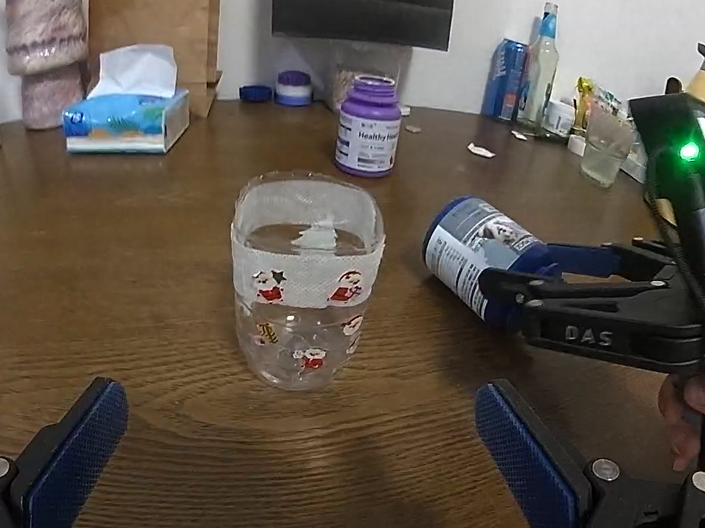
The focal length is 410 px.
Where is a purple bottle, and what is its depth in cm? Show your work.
Location: (368, 128)
Opposite edges: (337, 124), (400, 128)
Apparent size = sqrt((400 - 337)**2 + (128 - 124)**2) = 63 px
Real size ~ 6.3 cm
Distance from the camera = focal length * real size / apparent size = 410 * 6.3 / 63 = 41.0 cm
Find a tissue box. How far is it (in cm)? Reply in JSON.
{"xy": [129, 118], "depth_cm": 40.5}
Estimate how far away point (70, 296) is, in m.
0.246
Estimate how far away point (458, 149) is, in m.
0.525
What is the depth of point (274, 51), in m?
0.609
